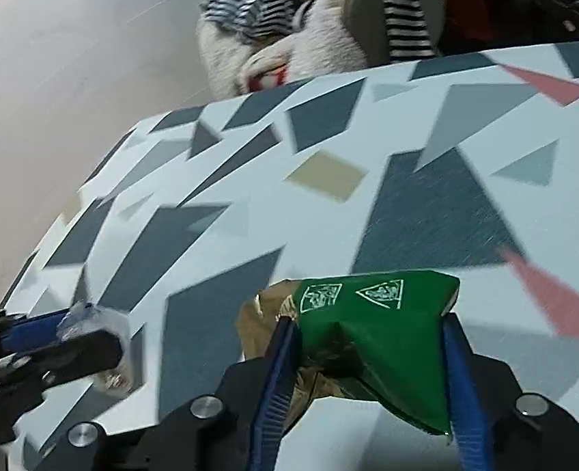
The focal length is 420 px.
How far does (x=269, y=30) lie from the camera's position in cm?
88.4

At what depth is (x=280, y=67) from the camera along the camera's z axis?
33.00 inches

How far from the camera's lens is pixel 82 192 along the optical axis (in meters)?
0.646

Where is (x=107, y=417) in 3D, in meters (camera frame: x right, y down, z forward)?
(-0.147, 0.138, 0.284)

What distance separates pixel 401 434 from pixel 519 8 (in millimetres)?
1080

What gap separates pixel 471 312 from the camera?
8.71 inches

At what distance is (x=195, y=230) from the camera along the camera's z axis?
0.413 meters

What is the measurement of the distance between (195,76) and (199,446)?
1227 millimetres

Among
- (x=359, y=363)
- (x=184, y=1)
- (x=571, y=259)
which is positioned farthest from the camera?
(x=184, y=1)

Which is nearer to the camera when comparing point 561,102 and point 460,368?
point 460,368

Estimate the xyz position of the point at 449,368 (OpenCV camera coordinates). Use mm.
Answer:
(40, 35, 99)

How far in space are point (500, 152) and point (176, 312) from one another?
0.974ft

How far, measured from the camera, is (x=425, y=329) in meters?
0.110

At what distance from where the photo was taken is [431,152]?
1.136ft

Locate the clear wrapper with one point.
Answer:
(118, 377)

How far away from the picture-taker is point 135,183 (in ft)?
1.877

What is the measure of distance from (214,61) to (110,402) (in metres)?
0.892

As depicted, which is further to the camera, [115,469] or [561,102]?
[561,102]
